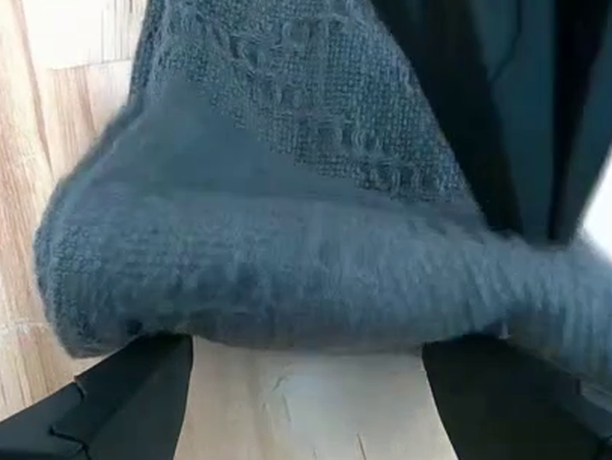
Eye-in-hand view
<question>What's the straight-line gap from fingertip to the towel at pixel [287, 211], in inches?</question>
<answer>1.2 in.</answer>
